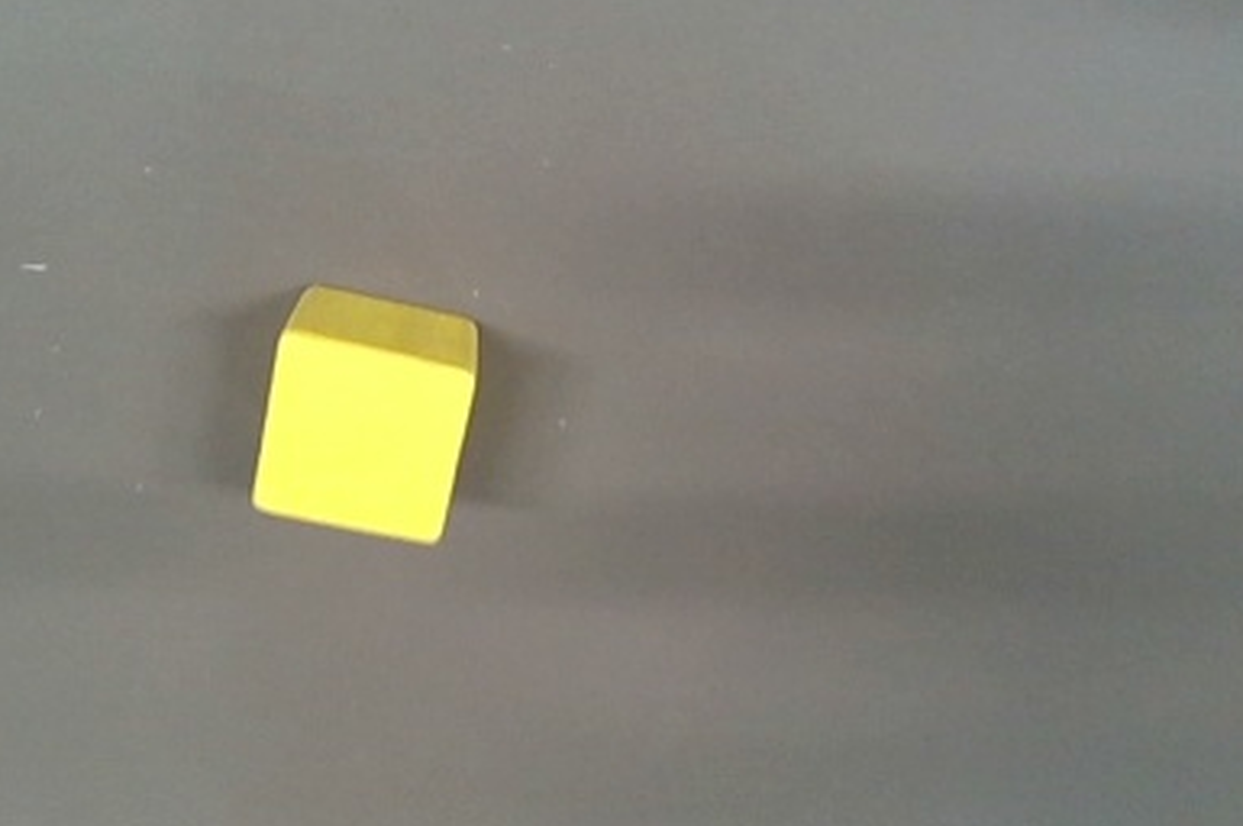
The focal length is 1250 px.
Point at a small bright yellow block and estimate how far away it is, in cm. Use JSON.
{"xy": [376, 375], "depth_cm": 30.8}
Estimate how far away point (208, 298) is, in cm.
34.7
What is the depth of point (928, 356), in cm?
36.6
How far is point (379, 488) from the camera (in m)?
0.32
